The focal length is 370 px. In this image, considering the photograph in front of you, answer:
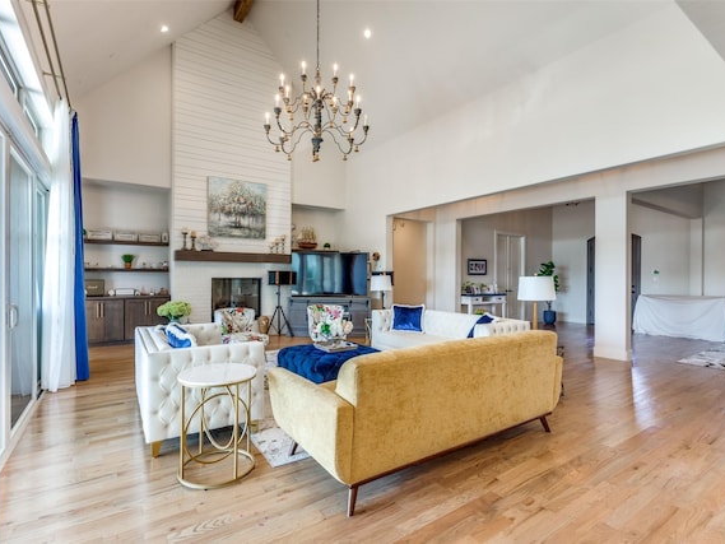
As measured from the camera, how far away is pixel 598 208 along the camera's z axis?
5.83 metres

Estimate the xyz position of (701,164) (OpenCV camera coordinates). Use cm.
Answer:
(417, -132, 471)

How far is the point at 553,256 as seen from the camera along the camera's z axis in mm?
10349

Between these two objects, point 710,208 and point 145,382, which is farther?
point 710,208

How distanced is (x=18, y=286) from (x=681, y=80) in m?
6.74

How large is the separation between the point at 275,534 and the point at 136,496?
91cm

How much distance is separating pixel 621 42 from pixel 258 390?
5475 millimetres

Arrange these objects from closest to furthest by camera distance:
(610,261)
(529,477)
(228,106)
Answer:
(529,477) → (610,261) → (228,106)

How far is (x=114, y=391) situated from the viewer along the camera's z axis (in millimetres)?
3890

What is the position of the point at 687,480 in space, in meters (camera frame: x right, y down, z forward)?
(1.99, 1.28, 2.34)

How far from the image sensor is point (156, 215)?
7129 mm

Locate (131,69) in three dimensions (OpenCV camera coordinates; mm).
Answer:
(-4009, -3520, 6413)

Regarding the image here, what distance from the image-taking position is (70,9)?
3.42 meters

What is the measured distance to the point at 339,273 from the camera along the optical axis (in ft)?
25.8

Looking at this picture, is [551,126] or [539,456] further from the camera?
[551,126]

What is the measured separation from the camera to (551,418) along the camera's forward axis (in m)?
3.30

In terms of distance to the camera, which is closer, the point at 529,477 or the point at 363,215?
the point at 529,477

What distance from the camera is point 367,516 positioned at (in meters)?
1.97

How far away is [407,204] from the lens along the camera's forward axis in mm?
7201

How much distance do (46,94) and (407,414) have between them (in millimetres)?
4206

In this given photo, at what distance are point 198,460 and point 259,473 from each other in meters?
0.46

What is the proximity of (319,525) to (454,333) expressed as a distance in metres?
3.48

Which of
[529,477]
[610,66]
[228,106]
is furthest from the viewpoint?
[228,106]
